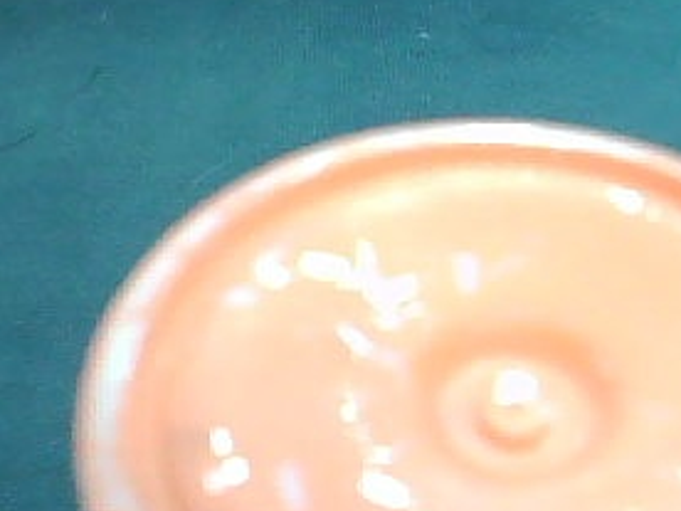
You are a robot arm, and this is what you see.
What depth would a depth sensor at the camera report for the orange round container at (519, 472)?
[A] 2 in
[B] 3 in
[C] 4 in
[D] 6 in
B

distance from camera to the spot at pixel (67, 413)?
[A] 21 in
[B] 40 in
A

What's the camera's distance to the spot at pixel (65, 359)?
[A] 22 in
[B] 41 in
A

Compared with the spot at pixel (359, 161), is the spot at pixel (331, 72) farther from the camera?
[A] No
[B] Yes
B

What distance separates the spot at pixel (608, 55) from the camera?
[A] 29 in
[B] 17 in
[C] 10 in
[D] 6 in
A

